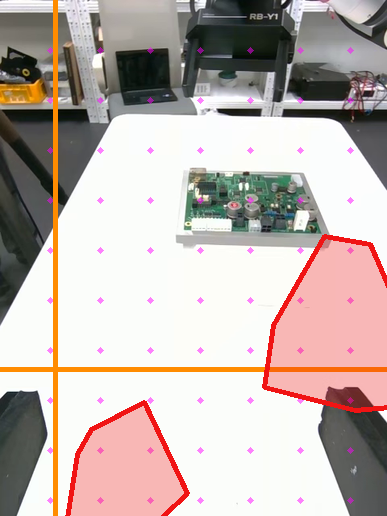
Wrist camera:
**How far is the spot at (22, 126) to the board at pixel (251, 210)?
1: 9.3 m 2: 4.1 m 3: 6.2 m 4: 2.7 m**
4

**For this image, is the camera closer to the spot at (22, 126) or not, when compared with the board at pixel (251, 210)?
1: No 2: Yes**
1

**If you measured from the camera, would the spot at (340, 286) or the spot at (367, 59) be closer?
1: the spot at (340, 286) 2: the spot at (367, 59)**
1

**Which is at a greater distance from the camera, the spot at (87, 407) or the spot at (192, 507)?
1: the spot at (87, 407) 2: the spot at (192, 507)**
1

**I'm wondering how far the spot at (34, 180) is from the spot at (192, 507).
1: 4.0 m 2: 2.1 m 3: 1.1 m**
2

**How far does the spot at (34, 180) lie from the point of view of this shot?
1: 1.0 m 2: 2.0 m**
2

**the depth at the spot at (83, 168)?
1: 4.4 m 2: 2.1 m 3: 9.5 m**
2

